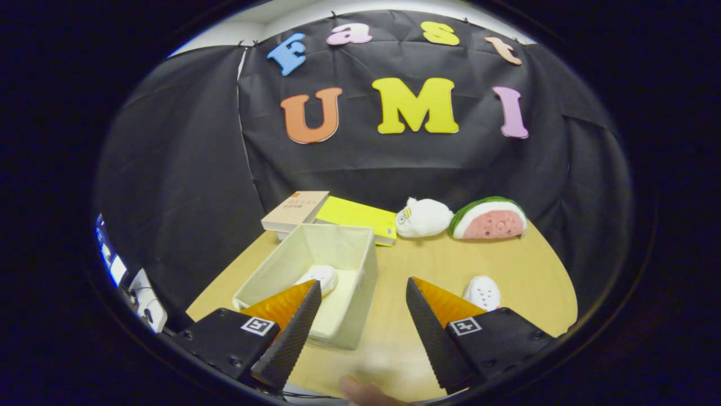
Which way would a fan aimed from the watermelon plush at pixel x=489, y=219 at the tan book at pixel x=296, y=210 push the air, right or left as seen by the camera?
Answer:
Left
In the picture, is moving to the watermelon plush at pixel x=489, y=219 from the centre a move towards or away from the left edge?
Answer:
Away from
